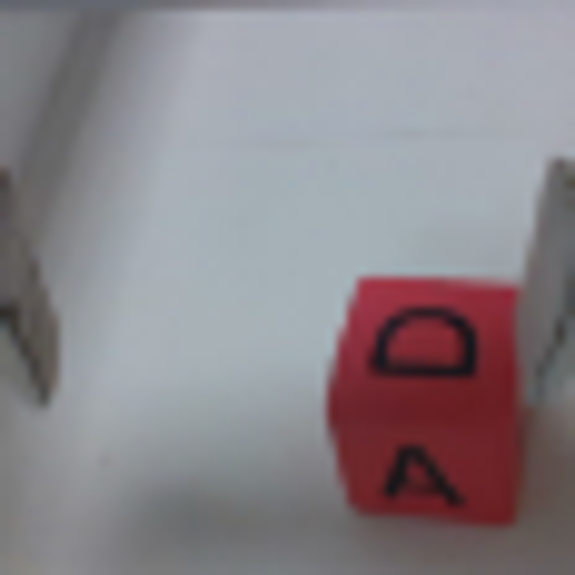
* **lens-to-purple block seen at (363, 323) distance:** not found
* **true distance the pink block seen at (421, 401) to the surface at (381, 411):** 0.7 cm
